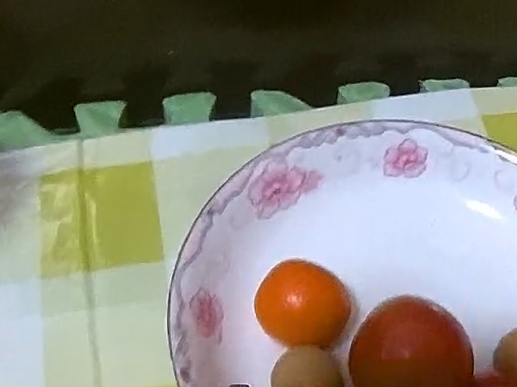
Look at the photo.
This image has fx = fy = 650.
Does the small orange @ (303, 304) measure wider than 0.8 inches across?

yes

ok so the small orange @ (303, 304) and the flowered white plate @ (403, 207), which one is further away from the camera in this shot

the flowered white plate

